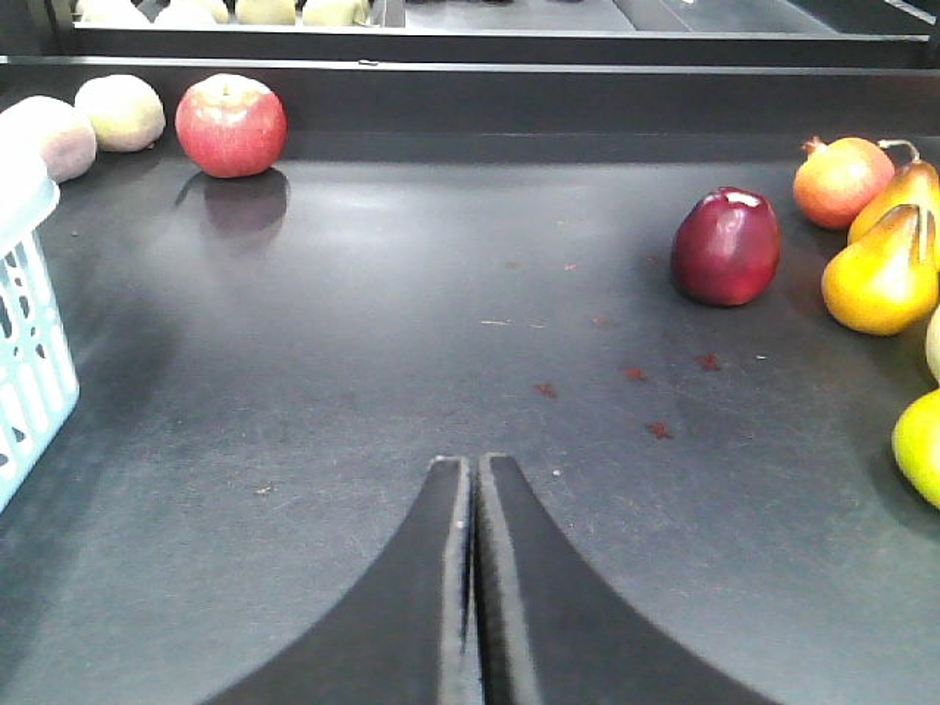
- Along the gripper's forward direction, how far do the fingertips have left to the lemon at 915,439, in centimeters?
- Approx. 25.0 centimeters.
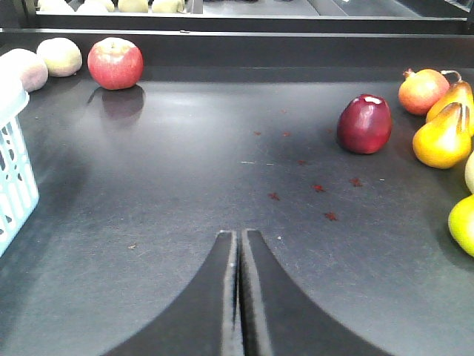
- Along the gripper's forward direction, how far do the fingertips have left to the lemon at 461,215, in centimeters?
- Approx. 25.4 centimeters.
